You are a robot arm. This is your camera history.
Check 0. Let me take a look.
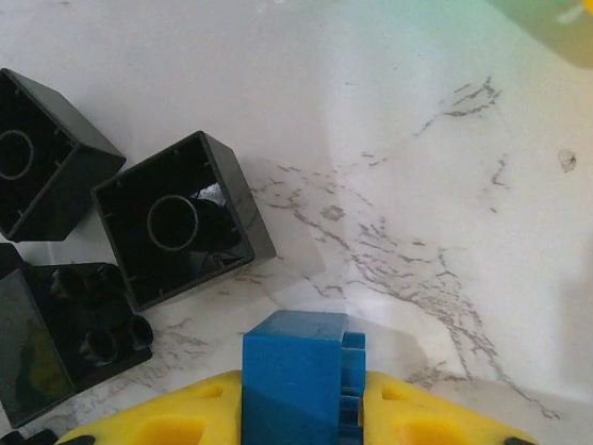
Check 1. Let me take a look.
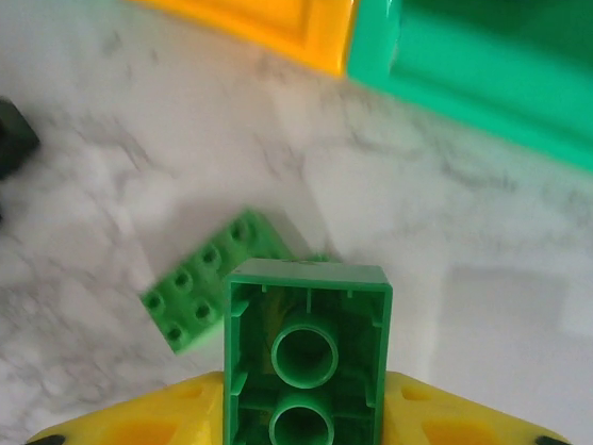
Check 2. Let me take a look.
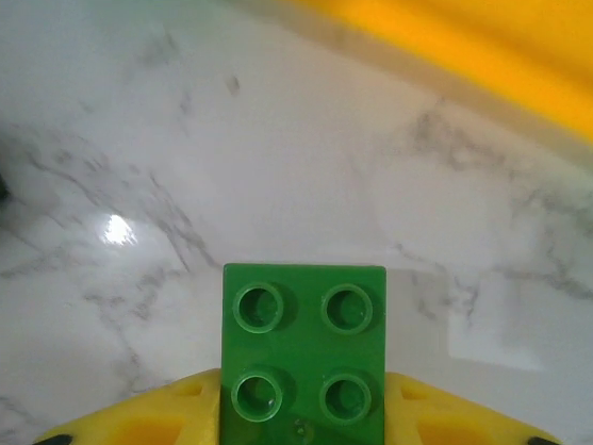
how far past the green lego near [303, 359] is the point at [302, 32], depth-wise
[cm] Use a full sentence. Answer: Measured from the camera, the point at [302, 32] sits behind the green lego near [303, 359] by 5.0 cm.
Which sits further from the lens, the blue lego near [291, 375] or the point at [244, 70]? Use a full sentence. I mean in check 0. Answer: Of the point at [244, 70] and the blue lego near [291, 375], the more remote from the camera is the point at [244, 70].
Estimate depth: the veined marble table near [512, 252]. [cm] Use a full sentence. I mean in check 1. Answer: The z-distance from the camera to the veined marble table near [512, 252] is 16.6 cm.
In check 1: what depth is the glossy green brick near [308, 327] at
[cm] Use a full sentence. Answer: Seen from the camera, the glossy green brick near [308, 327] lies at a depth of 7.7 cm.
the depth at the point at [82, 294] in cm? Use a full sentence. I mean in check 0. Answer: The distance between the lens and the point at [82, 294] is 10.0 cm.
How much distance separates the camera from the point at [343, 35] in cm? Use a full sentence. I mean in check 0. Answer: The point at [343, 35] appears at a camera distance of 11.2 cm.
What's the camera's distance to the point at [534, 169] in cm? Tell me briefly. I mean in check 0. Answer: The depth of the point at [534, 169] is 10.0 cm.
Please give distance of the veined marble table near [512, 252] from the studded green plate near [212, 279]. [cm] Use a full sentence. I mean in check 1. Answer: The direct distance between the veined marble table near [512, 252] and the studded green plate near [212, 279] works out to 12.2 cm.
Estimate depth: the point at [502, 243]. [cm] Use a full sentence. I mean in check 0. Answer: Looking through the camera, the point at [502, 243] is about 10.1 cm away.
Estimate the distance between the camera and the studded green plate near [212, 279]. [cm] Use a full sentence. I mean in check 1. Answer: The picture puts the studded green plate near [212, 279] at a depth of 17.3 cm.
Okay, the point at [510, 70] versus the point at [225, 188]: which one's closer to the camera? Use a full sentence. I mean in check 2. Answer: The nearer to the camera, of the point at [510, 70] and the point at [225, 188], is the point at [510, 70].
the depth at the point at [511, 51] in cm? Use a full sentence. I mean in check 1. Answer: The range from the camera to the point at [511, 51] is 12.8 cm.
